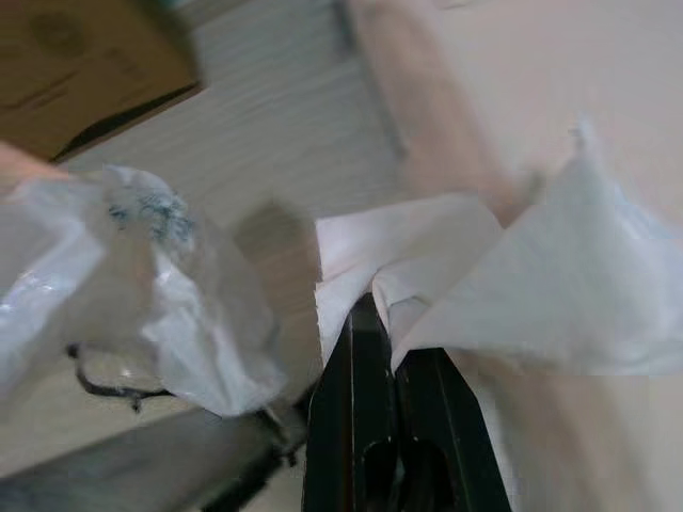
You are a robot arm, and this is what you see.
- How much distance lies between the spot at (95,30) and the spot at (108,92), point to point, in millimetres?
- They're about 131 mm apart.
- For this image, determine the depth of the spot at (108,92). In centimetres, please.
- That's 91.9 cm.
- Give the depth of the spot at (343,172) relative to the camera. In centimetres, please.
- The spot at (343,172) sits about 84.6 cm away.
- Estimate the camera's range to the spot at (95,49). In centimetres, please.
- That's 84.6 cm.
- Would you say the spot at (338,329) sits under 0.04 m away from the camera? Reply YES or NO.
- NO.
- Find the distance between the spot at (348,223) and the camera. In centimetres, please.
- The camera is 12.8 cm from the spot at (348,223).
